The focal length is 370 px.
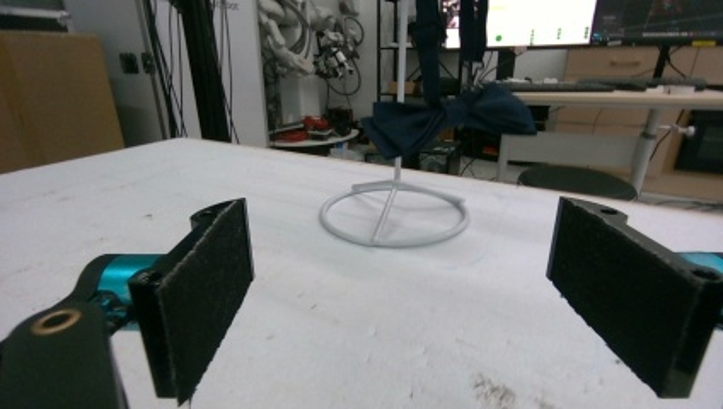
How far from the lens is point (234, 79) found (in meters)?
2.509

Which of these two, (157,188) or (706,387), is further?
(157,188)

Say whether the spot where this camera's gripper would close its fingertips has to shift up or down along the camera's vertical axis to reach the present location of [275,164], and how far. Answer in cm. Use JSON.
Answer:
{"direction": "up", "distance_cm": 6.1}

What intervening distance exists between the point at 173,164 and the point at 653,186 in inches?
100.38

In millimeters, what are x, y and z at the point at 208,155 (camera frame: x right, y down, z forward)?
(-234, -74, 568)

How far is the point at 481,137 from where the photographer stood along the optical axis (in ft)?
9.369

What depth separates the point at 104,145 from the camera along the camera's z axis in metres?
1.835

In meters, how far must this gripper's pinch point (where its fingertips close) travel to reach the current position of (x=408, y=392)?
0.095

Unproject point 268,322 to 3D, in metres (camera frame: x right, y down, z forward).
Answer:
(-0.053, 0.068, 0.211)

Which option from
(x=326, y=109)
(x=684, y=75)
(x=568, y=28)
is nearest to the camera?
(x=568, y=28)

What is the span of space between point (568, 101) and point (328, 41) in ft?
7.702

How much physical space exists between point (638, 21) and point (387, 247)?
1727 millimetres

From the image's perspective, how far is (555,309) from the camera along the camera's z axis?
0.713 feet

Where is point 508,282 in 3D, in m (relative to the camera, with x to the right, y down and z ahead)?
(0.098, 0.052, 0.244)

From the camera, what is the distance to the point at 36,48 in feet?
5.039

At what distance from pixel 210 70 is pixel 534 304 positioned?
58.38 inches

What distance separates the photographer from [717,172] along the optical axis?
200.8 centimetres

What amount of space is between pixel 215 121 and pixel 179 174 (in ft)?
3.610

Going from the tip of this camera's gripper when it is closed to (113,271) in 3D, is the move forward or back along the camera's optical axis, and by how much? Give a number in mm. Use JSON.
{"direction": "back", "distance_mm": 45}

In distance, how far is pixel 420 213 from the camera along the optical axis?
13.78 inches

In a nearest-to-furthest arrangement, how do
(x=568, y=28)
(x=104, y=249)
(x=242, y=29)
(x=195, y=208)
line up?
(x=104, y=249) → (x=195, y=208) → (x=568, y=28) → (x=242, y=29)

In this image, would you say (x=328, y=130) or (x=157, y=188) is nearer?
(x=157, y=188)

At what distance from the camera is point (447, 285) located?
0.242m

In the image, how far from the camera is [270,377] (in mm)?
175

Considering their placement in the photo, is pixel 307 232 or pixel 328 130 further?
pixel 328 130

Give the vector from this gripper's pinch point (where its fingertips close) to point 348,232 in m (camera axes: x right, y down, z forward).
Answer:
(-0.019, 0.017, 0.199)
